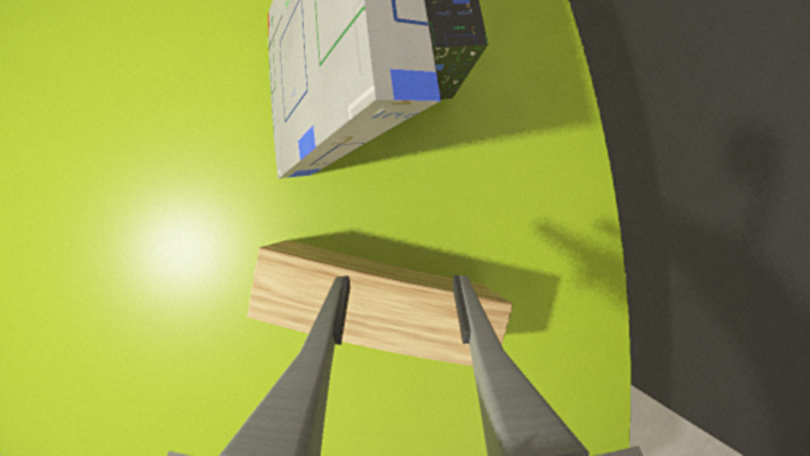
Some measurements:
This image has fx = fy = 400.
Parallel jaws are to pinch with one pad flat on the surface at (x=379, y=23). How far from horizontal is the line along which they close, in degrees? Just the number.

66

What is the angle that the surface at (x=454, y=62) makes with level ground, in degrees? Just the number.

90

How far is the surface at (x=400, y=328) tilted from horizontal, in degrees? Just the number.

0

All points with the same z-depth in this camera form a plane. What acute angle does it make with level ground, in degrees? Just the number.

4

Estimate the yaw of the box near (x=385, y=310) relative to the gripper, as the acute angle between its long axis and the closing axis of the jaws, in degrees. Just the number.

13

